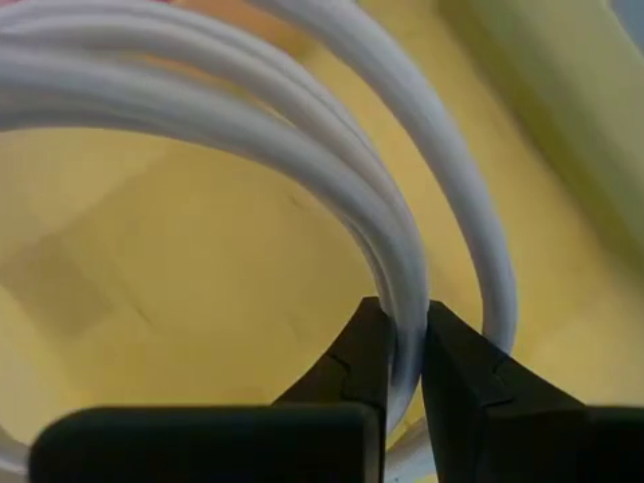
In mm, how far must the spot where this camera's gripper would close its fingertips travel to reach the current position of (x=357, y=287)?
80

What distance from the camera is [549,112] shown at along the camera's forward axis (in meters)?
0.169

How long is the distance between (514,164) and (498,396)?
0.150 m

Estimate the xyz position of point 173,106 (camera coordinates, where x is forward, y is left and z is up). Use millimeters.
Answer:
(76, 25, 23)

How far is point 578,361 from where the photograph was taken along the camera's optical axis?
7.21 inches

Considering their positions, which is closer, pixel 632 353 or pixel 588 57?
pixel 588 57

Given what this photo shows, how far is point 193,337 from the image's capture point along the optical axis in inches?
7.44

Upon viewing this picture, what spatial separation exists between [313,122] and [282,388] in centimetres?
13.2

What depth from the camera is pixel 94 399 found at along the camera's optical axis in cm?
18.9

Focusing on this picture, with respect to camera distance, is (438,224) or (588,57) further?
(438,224)

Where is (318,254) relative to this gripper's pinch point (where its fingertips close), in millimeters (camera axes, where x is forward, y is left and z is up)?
(81, 22, 14)

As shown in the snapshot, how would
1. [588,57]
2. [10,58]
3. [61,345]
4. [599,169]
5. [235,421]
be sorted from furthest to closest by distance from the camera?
[61,345]
[599,169]
[588,57]
[10,58]
[235,421]

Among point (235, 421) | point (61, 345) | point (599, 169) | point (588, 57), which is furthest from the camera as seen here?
point (61, 345)

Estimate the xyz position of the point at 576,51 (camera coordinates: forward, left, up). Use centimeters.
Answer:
(14.0, -8.6, 6.5)

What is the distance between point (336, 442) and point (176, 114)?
2.43 inches

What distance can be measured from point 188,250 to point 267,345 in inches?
2.06

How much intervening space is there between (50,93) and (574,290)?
0.195 meters

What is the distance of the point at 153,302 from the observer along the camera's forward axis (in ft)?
0.623

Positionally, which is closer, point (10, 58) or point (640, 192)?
point (10, 58)

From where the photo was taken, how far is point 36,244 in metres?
0.191

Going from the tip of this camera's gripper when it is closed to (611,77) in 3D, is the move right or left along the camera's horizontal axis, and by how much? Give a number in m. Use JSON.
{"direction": "right", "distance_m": 0.074}

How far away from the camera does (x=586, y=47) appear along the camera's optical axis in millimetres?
136

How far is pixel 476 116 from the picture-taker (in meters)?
0.185

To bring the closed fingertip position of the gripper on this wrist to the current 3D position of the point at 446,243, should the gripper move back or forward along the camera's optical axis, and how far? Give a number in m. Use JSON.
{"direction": "forward", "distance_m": 0.079}

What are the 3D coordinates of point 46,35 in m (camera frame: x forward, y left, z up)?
(0.083, 0.049, 0.037)

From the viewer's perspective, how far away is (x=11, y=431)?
18.9 cm

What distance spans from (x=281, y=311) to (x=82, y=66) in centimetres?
12.9
